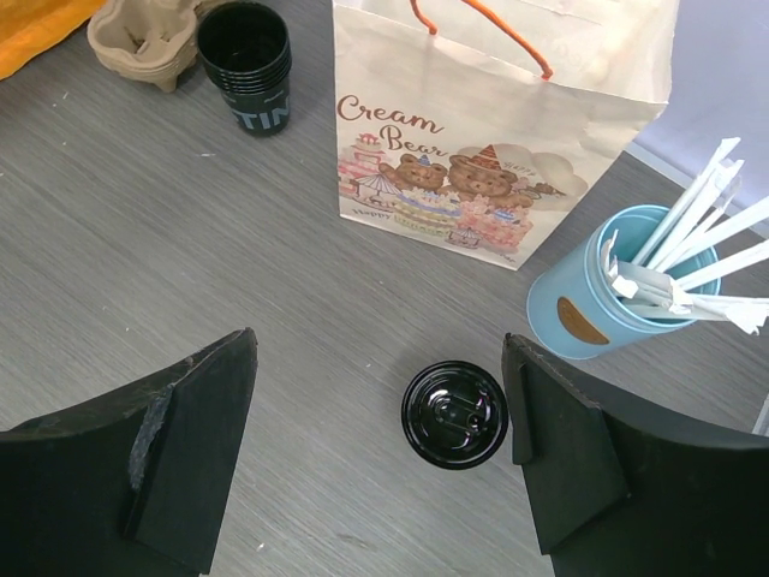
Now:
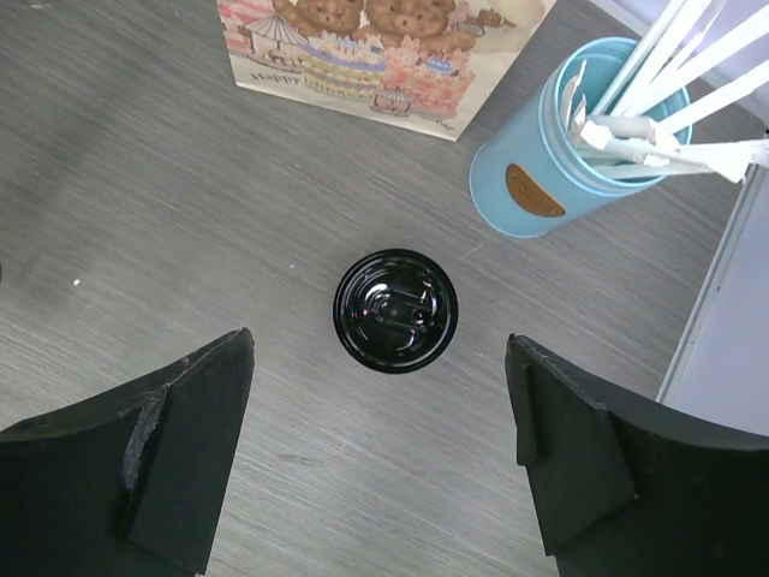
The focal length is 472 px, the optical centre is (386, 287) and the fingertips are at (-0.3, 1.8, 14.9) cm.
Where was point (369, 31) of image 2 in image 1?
[449, 189]
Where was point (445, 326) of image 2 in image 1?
[496, 432]
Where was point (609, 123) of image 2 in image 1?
[640, 275]
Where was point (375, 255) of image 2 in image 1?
[440, 364]
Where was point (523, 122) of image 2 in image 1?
[571, 264]
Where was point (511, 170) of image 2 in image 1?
[561, 302]
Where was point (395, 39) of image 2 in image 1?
[470, 195]
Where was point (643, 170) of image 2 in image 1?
[672, 314]
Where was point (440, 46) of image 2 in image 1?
[505, 203]
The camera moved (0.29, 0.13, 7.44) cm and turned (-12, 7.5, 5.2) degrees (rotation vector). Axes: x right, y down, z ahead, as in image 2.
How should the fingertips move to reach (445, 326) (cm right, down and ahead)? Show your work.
Match in image 1: (496, 432)
Lens distortion: small
With the camera's turn undone = (496, 432) rotated by (12, -7.5, -5.2) degrees = (437, 320)
Parallax in x = 437 - 445 = -8 px, too small to triangulate
Depth ≈ 34.6 cm
Right of the camera = (x - centre x) · depth / focal length = (445 - 386) · 34.6 / 472 = 4.3 cm
Down from the camera = (y - centre y) · depth / focal length = (326 - 287) · 34.6 / 472 = 2.9 cm
Offset = (right, down, depth) - fingertips = (4.3, 2.9, 34.6) - (-0.3, 1.8, 14.9) = (4.6, 1.1, 19.7) cm
If I closed now, would that point be between the fingertips? no
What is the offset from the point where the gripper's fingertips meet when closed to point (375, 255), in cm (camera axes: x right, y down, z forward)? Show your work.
Match in image 1: (440, 364)
Lens distortion: small
With the camera's turn undone = (440, 364) rotated by (12, -7.5, -5.2) degrees = (380, 262)
Parallax in y = 262 - 255 = 7 px, too small to triangulate
Depth ≈ 33.9 cm
Right of the camera = (x - centre x) · depth / focal length = (375 - 386) · 33.9 / 472 = -0.8 cm
Down from the camera = (y - centre y) · depth / focal length = (255 - 287) · 33.9 / 472 = -2.3 cm
Offset = (right, down, depth) - fingertips = (-0.8, -2.3, 33.9) - (-0.3, 1.8, 14.9) = (-0.5, -4.1, 19.0) cm
If I closed now, would that point be between the fingertips? no
